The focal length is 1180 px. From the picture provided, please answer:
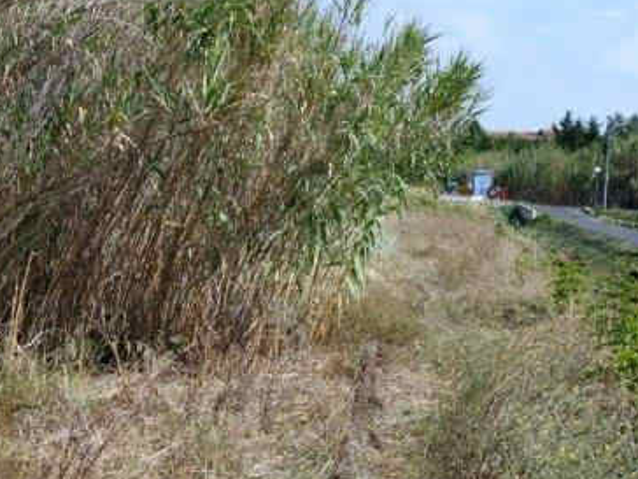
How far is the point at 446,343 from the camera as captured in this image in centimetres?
901

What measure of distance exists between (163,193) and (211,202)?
399 mm

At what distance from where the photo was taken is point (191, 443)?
201 inches

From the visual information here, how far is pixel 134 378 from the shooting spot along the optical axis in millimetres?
6068

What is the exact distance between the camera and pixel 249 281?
24.8ft

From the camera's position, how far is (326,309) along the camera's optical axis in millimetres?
8564

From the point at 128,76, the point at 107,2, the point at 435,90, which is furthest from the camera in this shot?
the point at 435,90

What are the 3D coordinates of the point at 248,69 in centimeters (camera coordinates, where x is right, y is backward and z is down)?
(-43, -726, -103)

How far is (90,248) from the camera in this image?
670cm

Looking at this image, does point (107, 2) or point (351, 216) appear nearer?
point (107, 2)

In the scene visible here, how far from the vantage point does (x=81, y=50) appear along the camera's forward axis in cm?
590

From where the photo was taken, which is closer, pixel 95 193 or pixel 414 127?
pixel 95 193

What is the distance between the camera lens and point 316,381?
24.0 feet

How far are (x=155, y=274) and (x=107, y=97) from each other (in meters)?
1.21

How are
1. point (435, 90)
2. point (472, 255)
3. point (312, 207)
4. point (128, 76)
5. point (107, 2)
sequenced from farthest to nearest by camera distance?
point (472, 255)
point (435, 90)
point (312, 207)
point (128, 76)
point (107, 2)

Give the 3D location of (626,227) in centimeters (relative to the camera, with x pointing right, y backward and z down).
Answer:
(1160, -4395, -47)

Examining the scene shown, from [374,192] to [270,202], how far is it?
45.5 inches

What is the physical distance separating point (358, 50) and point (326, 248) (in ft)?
4.80

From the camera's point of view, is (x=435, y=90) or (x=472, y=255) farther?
(x=472, y=255)

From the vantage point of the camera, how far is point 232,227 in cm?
736

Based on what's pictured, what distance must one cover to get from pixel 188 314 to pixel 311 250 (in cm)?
106

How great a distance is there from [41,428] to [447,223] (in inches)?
843

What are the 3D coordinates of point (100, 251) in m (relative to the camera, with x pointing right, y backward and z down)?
(-1.23, -6.74, 0.07)
